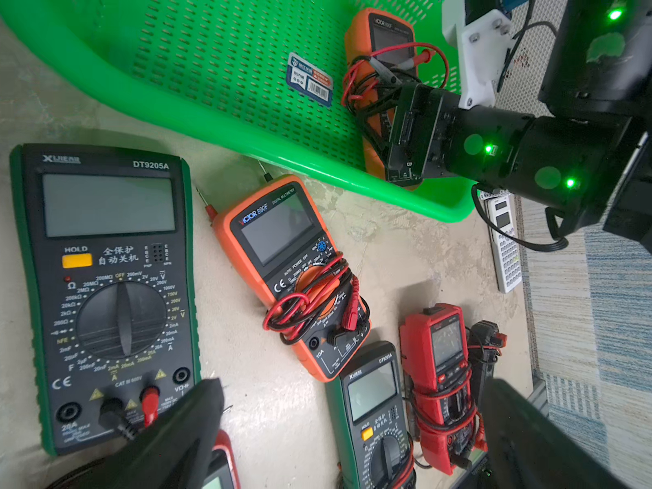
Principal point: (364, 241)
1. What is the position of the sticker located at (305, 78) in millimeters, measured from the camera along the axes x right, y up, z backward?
(-49, 152, -280)
